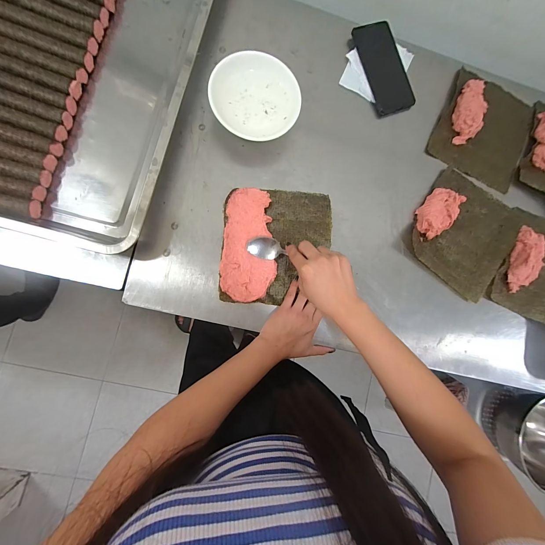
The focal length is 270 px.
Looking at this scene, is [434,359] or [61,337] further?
[61,337]

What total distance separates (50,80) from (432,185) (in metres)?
0.654

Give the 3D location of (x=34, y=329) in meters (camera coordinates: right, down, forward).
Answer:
(-0.948, 0.226, 1.060)

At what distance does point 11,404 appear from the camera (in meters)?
1.068

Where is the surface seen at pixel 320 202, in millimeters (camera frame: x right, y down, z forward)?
(84, -124, 471)

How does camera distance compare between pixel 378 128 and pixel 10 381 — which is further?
pixel 10 381

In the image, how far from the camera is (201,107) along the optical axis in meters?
0.456

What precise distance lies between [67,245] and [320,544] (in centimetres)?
46.8

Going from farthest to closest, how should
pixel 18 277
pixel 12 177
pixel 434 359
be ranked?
pixel 18 277 → pixel 434 359 → pixel 12 177

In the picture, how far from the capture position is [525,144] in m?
0.536

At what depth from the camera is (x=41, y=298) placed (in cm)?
106.4

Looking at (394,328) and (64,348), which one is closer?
(394,328)

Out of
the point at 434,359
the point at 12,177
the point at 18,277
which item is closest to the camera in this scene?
the point at 12,177

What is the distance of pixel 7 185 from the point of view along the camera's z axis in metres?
0.379

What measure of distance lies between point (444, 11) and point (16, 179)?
76.8 centimetres

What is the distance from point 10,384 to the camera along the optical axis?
1.063m

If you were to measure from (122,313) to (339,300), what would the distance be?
106.1 cm

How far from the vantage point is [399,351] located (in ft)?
1.082

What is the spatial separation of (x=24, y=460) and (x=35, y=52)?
1399 mm

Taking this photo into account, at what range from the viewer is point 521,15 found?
1.542ft

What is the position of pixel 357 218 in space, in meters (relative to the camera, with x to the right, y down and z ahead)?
(0.156, -0.098, 0.488)

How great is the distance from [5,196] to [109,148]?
156mm

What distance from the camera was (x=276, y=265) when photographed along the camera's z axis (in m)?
0.448
